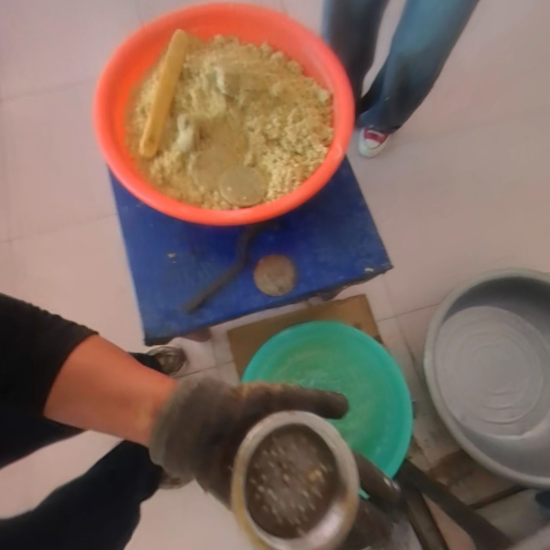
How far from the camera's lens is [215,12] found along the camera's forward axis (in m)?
0.570

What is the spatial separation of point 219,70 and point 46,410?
51.7cm

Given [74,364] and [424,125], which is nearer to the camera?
[74,364]

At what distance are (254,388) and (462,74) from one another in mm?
1321

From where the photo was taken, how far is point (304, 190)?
510 mm

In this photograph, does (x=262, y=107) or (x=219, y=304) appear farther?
(x=219, y=304)

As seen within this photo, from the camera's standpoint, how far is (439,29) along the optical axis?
0.774 meters

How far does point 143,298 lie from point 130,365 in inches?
13.64

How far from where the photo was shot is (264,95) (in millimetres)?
551

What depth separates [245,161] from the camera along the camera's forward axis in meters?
0.573

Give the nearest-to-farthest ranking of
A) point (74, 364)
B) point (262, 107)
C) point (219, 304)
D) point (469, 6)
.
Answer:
1. point (74, 364)
2. point (262, 107)
3. point (219, 304)
4. point (469, 6)

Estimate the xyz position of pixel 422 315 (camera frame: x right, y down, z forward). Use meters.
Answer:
(0.486, 0.133, 1.075)

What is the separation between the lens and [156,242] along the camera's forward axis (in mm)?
703

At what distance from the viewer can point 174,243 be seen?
2.257 feet

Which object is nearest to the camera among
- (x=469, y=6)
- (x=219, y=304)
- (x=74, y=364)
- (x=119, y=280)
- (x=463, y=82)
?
(x=74, y=364)

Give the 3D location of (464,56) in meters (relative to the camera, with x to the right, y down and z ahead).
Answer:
(0.628, -0.722, 1.077)

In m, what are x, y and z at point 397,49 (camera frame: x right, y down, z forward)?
(0.304, -0.562, 0.811)

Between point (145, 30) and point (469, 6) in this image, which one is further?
point (469, 6)

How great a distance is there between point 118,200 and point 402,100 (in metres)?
0.887

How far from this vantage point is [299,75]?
631mm

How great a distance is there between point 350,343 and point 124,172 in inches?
27.03

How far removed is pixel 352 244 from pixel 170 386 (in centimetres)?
47.9

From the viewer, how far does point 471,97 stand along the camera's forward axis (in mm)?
1194
